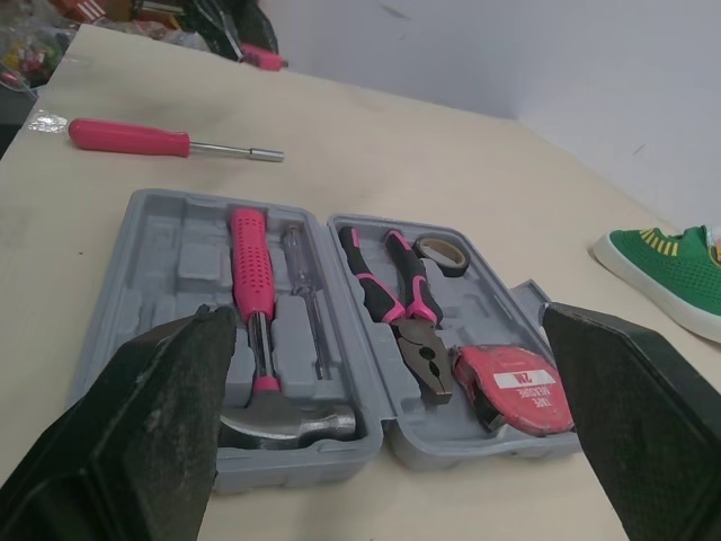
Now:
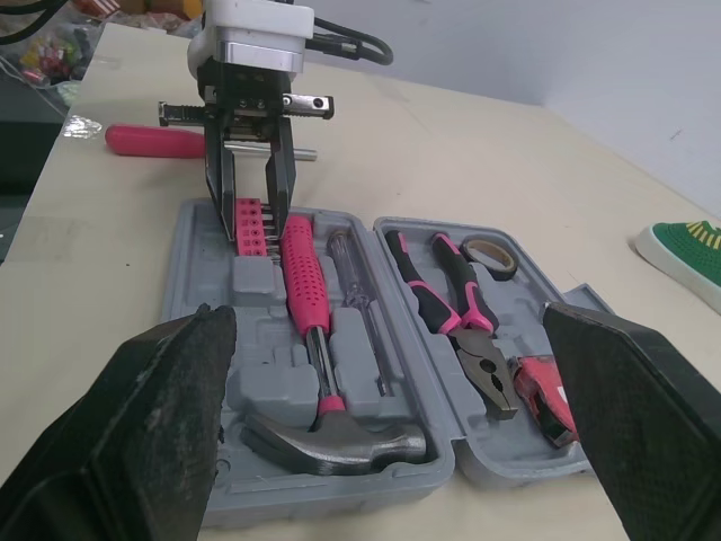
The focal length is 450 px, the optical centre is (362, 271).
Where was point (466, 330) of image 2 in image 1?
[410, 320]
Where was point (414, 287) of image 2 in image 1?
[361, 280]
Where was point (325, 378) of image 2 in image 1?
[262, 360]
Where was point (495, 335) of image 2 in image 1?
[439, 326]
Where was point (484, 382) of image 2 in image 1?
[422, 368]
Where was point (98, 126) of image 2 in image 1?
[64, 122]
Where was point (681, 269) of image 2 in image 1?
[632, 273]
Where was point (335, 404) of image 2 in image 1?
[269, 384]
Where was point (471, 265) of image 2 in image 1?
[421, 261]
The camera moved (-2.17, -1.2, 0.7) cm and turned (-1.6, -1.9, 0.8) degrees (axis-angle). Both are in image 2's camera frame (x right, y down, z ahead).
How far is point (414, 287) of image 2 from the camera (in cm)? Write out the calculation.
Match in image 1: (361, 280)
Lens distortion: small
With the camera's turn undone = (361, 280) rotated by (1.6, 1.9, -0.8) degrees = (376, 267)
Disparity in x = 376 - 414 = -38 px
Pixels from centre = 376 - 362 = 14 px
Depth = (focal length * move right - pixels from centre * move ahead) / disparity = (450 * (-2.17) - 14 * 0.7) / (-38) = (-976.5 - 9.8) / (-38) = -986.3 / (-38) = 26.0 cm
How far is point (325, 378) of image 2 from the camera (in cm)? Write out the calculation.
Match in image 1: (262, 360)
Lens distortion: small
With the camera's turn undone = (262, 360) rotated by (1.6, 1.9, -0.8) degrees = (279, 348)
Disparity in x = 279 - 325 = -46 px
Pixels from centre = 279 - 362 = -83 px
Depth = (focal length * move right - pixels from centre * move ahead) / disparity = (450 * (-2.17) - (-83) * 0.7) / (-46) = (-976.5 - (-58.1)) / (-46) = -918.4 / (-46) = 20.0 cm
